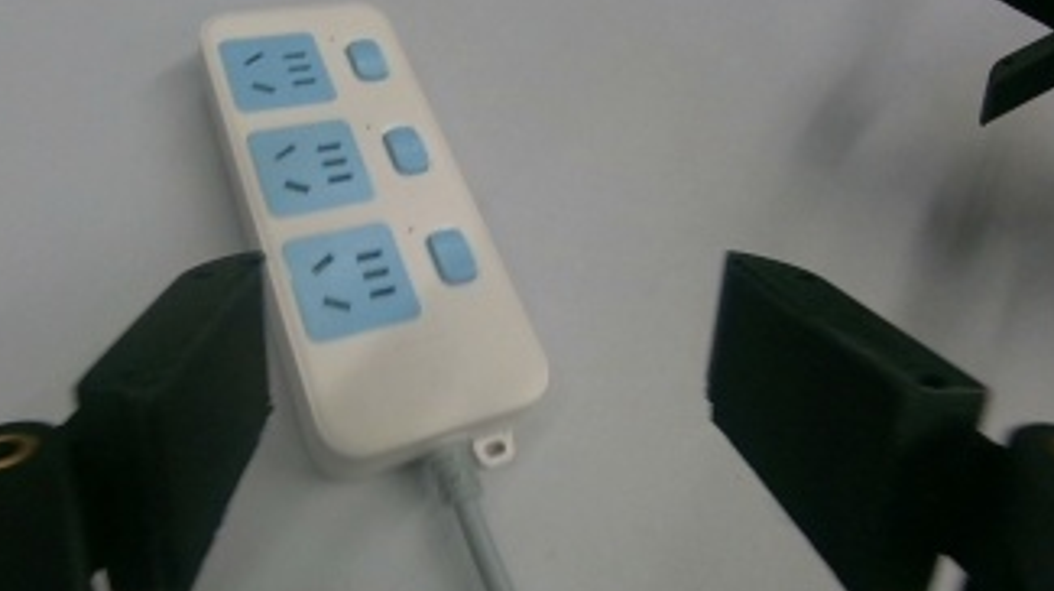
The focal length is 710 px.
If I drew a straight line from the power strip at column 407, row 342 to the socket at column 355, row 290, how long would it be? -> 2.2cm
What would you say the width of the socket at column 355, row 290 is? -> 3.3cm
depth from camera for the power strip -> 20.3cm
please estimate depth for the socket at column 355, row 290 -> 20.7cm
